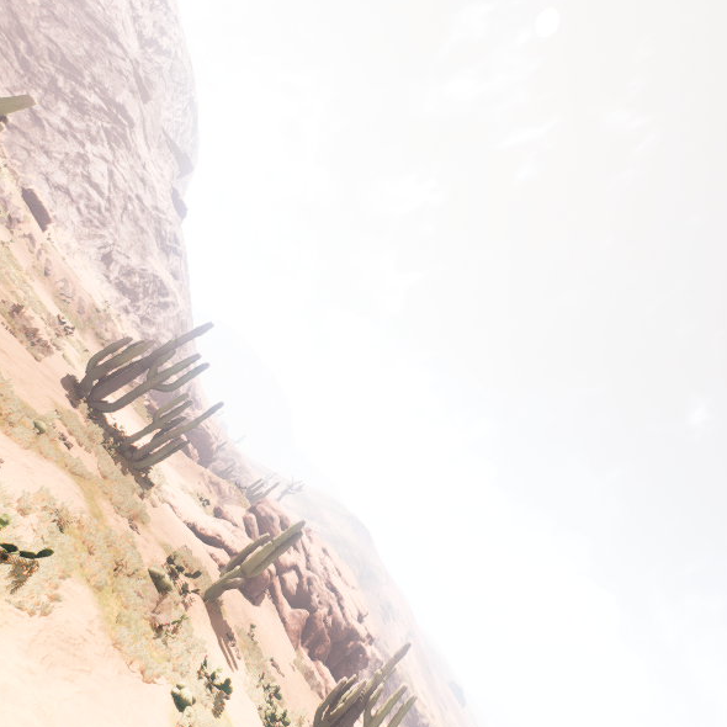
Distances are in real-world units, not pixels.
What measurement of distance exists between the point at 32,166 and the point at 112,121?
49.0ft

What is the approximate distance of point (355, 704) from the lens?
37.9 feet

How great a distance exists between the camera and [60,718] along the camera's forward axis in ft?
13.6

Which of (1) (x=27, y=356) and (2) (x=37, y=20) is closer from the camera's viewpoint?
(1) (x=27, y=356)

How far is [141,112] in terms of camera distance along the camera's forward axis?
50249mm

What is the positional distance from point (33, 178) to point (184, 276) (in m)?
28.2

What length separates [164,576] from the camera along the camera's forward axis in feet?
28.8

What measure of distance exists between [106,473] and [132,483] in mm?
2438

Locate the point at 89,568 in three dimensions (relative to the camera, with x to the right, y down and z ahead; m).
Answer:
(-4.76, 3.56, 6.85)

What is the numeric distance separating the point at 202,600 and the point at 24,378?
25.2 ft

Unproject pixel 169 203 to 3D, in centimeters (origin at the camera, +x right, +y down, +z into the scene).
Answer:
(-2691, -2199, 5523)

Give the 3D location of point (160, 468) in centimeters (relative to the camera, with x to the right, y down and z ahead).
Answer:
(-986, 514, 1920)

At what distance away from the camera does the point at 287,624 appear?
806 inches

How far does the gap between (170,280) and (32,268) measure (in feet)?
101

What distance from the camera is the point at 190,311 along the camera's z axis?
72.3 m

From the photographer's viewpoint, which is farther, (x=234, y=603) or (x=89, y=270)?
(x=89, y=270)

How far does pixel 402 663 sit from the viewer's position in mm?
63558

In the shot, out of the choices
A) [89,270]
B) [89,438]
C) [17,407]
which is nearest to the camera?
[17,407]

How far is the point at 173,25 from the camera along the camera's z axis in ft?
218

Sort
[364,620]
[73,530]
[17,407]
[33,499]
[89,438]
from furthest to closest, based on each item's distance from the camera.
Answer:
[364,620] > [89,438] > [17,407] > [73,530] > [33,499]

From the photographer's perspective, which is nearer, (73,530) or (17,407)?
(73,530)

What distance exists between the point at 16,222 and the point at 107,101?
3118cm

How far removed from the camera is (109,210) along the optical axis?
41.1 meters
